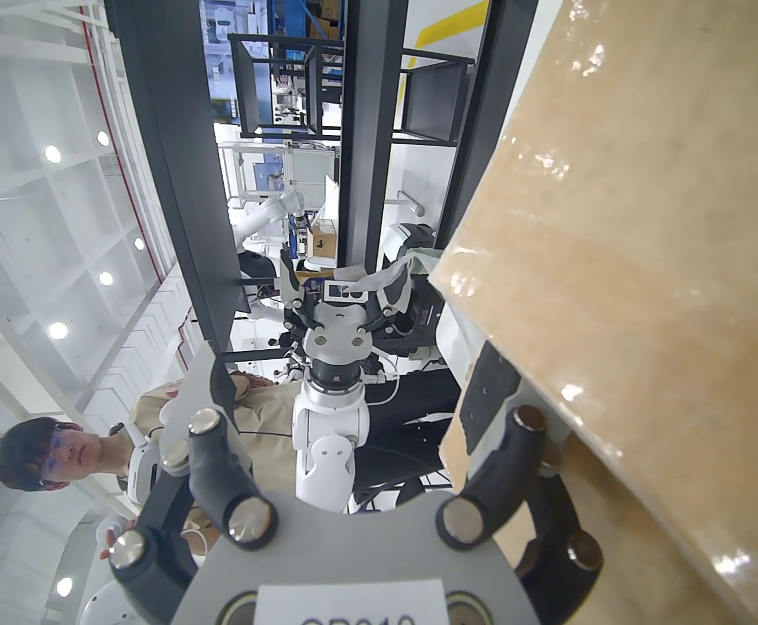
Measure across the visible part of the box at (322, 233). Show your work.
Physical size ≈ 20.4 cm
Edges: (322, 219), (322, 257)
Size in the image = 257 − 219 = 38 px
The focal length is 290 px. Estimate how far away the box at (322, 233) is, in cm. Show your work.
Depth = focal length × physical size ÷ size in the image = 290 × 20.4 ÷ 38 = 155.7 cm
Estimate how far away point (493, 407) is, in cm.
8.5
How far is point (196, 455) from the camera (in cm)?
7.1
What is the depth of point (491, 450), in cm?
6.9
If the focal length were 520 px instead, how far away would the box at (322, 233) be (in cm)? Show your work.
Depth = focal length × physical size ÷ size in the image = 520 × 20.4 ÷ 38 = 279.2 cm
